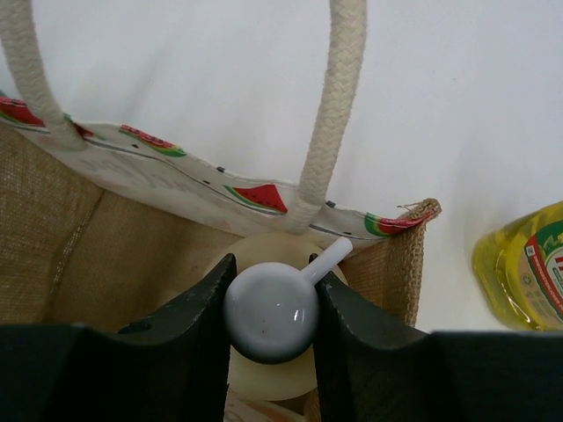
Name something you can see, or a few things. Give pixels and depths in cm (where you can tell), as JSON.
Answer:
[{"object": "yellow bottle", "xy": [520, 269], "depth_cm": 23.2}, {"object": "rope handle", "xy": [339, 105]}]

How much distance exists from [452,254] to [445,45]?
8.48 inches

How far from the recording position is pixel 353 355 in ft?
0.212

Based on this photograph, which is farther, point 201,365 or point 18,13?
point 18,13

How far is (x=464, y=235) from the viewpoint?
0.948 ft

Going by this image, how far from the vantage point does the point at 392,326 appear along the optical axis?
77mm

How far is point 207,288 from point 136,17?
1.122 feet

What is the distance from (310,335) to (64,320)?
8.84 inches

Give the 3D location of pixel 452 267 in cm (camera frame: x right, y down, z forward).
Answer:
(14.0, 4.4, 28.0)

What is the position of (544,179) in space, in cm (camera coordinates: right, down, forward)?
(23.8, -3.1, 30.7)

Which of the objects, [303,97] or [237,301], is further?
[303,97]

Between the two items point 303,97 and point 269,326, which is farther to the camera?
point 303,97

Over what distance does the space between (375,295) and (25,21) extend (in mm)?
160

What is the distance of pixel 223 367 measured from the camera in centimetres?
11.0

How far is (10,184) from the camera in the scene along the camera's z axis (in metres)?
0.180

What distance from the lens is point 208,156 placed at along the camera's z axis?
0.299 meters

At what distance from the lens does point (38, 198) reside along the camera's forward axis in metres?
0.205

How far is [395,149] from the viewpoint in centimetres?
30.9
